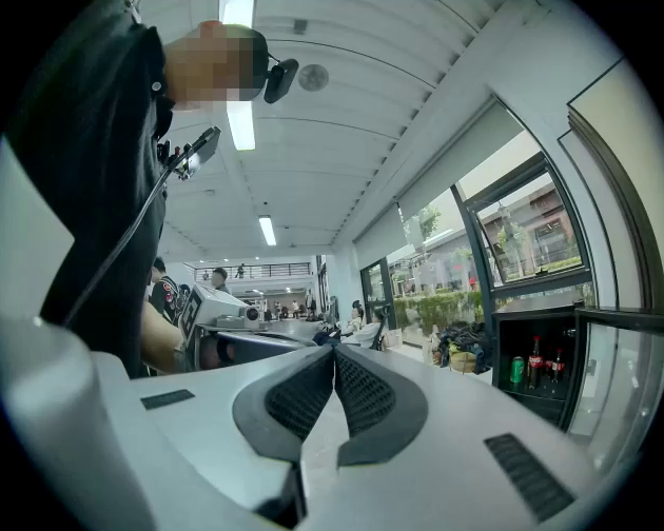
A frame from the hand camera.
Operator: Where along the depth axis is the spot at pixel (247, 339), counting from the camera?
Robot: Looks like 141 mm.
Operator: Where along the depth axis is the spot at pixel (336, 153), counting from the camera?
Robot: Looks like 1719 mm.
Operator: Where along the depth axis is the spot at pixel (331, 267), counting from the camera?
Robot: Looks like 4387 mm.
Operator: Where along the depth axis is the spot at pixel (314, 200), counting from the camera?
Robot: Looks like 2646 mm.
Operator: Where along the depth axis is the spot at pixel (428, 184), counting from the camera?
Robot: Looks like 1582 mm.
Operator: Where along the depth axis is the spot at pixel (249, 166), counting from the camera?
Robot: Looks like 1716 mm.
